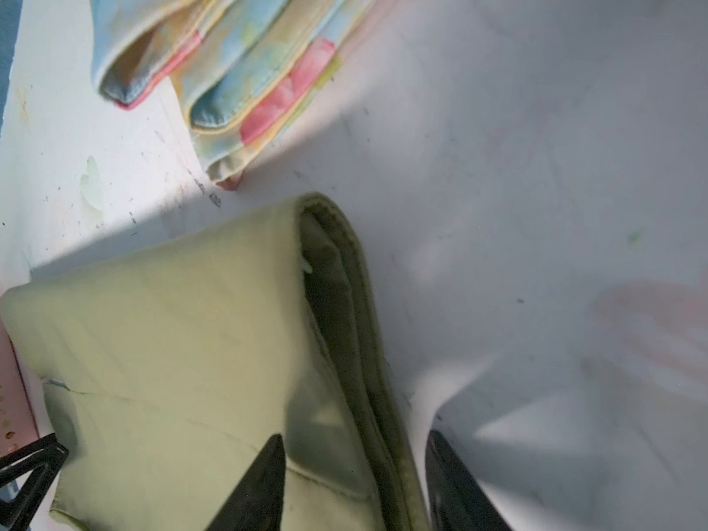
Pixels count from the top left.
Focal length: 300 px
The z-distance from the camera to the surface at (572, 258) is 71 millimeters.
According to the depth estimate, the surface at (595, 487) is 73 millimeters from the camera.
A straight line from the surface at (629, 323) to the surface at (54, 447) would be 384 millimeters long.
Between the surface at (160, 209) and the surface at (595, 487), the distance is 204 millimeters.
